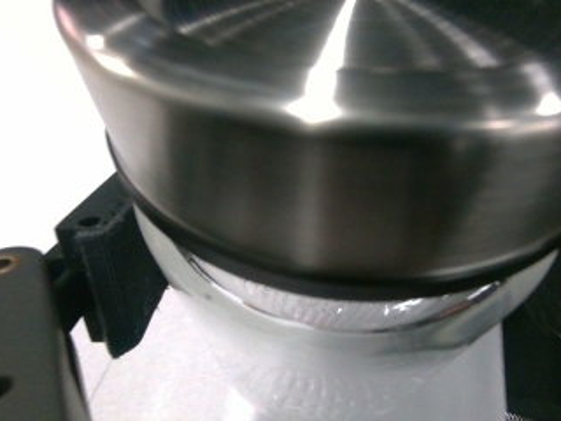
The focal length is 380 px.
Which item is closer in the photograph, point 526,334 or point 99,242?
point 99,242

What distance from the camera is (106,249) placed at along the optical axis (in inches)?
2.98

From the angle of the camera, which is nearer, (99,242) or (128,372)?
(99,242)

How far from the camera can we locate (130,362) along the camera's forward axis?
196mm

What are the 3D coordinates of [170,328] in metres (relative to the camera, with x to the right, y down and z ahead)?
(-0.058, 0.063, 0.206)

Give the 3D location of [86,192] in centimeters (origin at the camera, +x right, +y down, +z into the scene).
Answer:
(-12.5, -1.2, 25.6)

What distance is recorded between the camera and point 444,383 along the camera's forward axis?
0.195 metres

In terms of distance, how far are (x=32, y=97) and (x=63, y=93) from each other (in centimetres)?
2.2

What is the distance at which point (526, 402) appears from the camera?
190 mm

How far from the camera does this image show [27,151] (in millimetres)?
273

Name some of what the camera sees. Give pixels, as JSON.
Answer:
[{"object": "steel lid", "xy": [347, 176]}]

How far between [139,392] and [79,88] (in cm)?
24.6

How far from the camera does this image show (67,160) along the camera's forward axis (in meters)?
0.271

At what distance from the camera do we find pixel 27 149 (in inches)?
10.82

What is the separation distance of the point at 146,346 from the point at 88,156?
0.145 m

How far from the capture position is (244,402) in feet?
0.612

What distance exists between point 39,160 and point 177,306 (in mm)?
149
